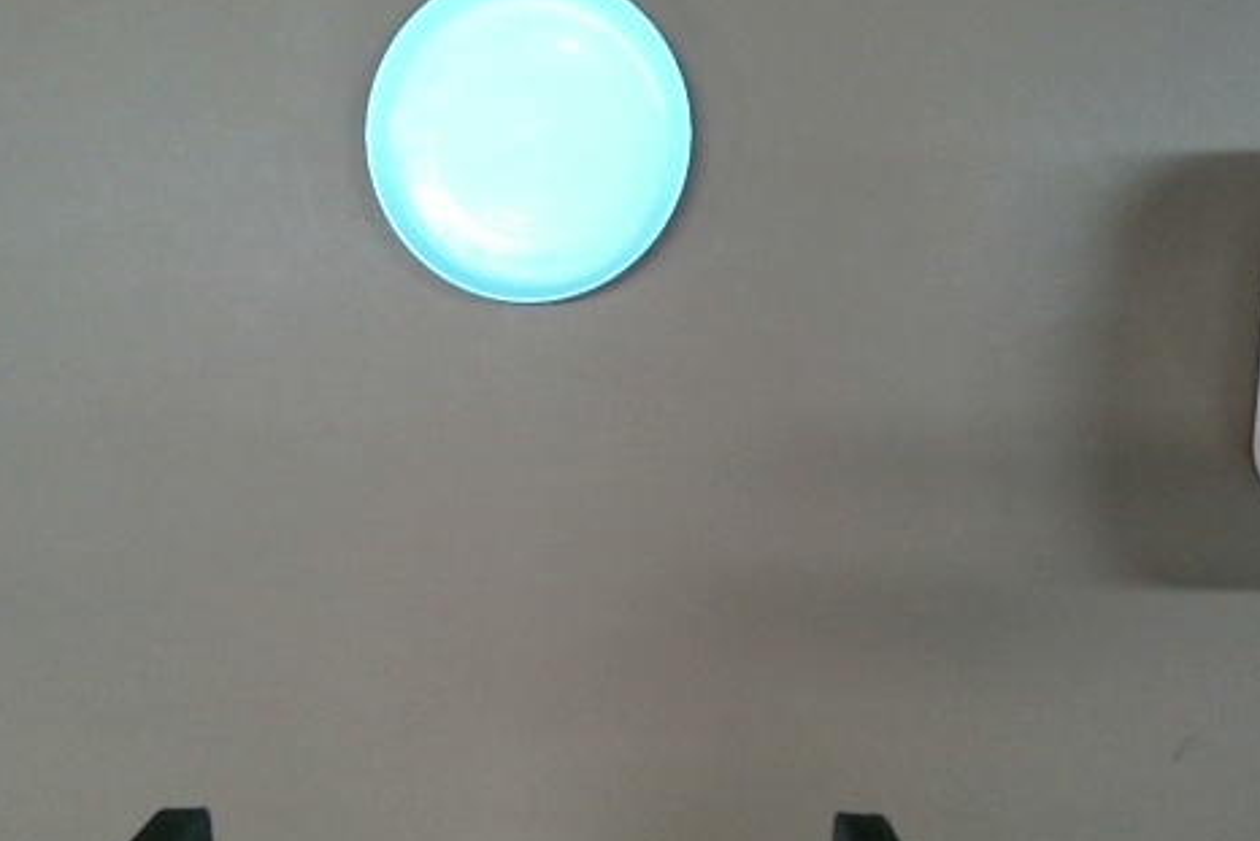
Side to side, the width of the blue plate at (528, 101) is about 186 millimetres.
